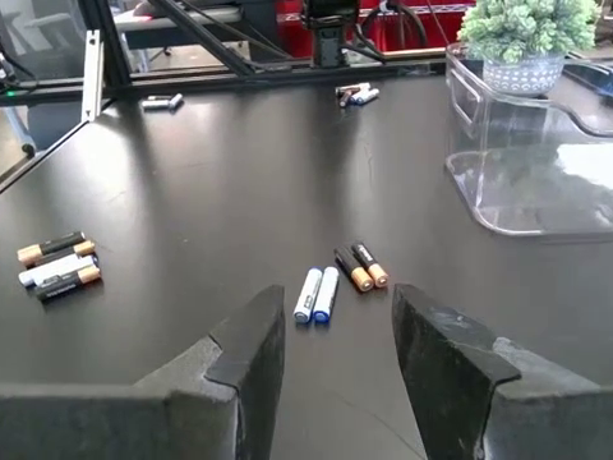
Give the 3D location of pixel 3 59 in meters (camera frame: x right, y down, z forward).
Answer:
(-0.518, -0.291, 0.689)

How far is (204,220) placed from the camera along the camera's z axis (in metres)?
0.361

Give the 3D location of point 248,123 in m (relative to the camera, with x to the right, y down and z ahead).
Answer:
(-0.077, -0.141, 0.543)

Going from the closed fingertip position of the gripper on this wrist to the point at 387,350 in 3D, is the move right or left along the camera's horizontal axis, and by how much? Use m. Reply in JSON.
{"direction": "right", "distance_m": 0.038}

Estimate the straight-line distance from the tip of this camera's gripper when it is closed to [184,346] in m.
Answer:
0.171

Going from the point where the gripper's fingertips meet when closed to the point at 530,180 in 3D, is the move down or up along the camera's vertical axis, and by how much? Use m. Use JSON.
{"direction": "up", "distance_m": 0.058}

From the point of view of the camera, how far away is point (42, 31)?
2.172 meters

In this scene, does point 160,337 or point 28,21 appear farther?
point 28,21

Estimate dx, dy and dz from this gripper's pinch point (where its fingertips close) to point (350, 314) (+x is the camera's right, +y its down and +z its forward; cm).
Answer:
(1.9, 3.4, 15.2)

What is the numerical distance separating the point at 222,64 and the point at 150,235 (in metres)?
0.482

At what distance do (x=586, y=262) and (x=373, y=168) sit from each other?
0.202 metres

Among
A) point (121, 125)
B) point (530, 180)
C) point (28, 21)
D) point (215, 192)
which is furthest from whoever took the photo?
point (28, 21)

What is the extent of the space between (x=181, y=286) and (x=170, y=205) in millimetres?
119

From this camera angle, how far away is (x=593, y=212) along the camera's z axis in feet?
1.072

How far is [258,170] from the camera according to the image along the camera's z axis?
431 millimetres

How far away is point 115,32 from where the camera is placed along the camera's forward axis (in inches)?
25.68

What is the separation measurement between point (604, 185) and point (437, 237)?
5.74 inches

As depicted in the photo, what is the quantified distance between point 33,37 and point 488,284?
2.709 meters

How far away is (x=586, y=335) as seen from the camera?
23.5 centimetres

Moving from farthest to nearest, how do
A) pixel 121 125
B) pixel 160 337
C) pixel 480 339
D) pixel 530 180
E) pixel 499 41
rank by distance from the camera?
1. pixel 121 125
2. pixel 499 41
3. pixel 530 180
4. pixel 160 337
5. pixel 480 339

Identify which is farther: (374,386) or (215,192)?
(215,192)

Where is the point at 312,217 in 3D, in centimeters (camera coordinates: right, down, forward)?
(0.5, -1.0, 35.3)

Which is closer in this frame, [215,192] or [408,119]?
[215,192]

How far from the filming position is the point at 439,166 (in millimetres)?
410

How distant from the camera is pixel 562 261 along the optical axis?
0.939ft

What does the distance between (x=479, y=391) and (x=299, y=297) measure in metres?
0.217

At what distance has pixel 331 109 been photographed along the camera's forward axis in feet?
1.850
